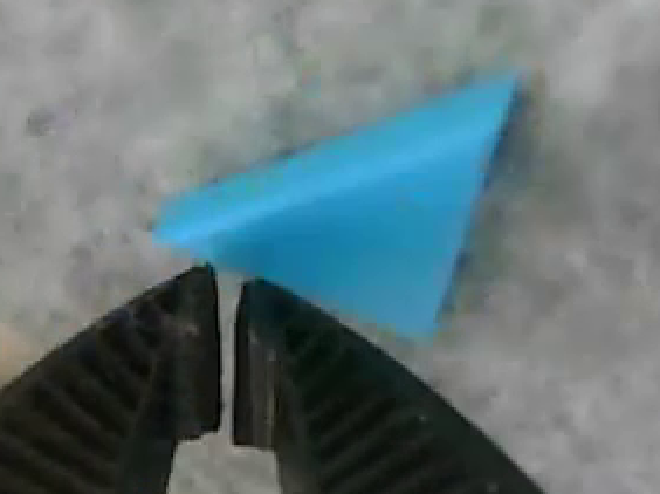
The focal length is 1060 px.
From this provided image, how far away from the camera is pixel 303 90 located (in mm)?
106

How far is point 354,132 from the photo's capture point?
0.356ft

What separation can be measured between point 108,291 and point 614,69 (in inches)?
2.90

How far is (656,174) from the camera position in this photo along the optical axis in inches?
4.01

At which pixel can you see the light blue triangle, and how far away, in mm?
(354, 218), 109 mm

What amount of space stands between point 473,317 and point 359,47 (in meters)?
0.037

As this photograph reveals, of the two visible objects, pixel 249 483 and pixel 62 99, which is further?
pixel 249 483

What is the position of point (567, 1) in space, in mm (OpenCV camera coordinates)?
(21, -21, 91)

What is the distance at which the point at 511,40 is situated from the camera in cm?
9.6

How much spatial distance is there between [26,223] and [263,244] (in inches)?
1.47

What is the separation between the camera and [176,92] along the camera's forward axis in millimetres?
111

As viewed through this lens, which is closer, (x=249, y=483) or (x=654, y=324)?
(x=654, y=324)

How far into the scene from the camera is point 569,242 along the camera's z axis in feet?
0.364

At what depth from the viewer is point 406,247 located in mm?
110

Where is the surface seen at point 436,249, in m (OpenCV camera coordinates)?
(0.011, 0.000, 0.109)

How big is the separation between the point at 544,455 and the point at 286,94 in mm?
59

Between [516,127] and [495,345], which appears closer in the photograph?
[516,127]

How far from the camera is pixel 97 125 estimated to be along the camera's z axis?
0.118 meters
